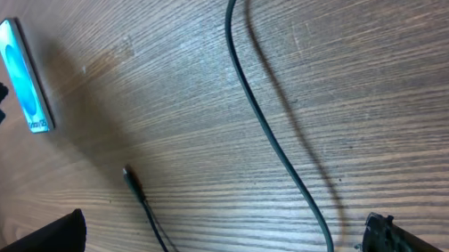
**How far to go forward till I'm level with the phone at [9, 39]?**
about 295 mm

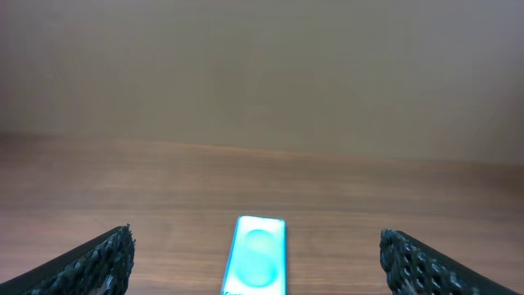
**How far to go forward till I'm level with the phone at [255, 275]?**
about 136 mm

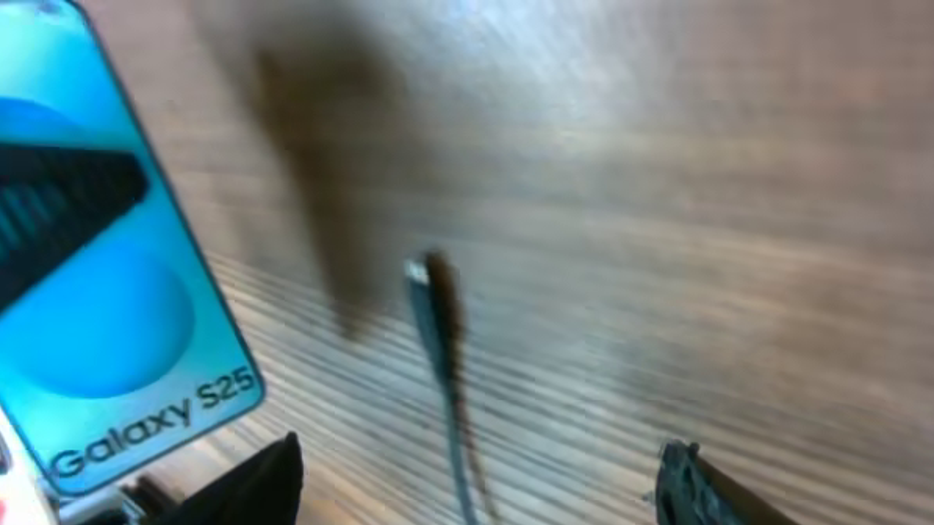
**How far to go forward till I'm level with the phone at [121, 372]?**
about 62 mm

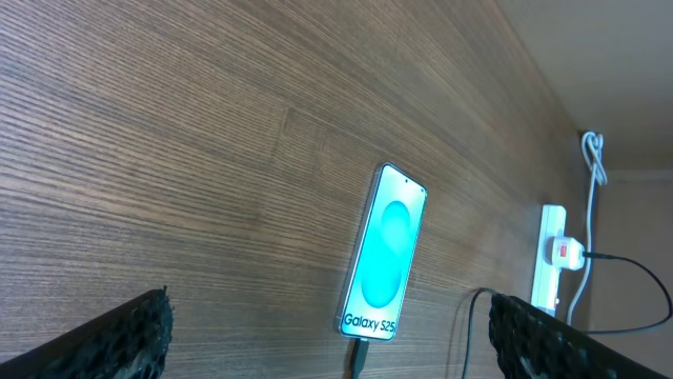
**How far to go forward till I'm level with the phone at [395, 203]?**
about 197 mm

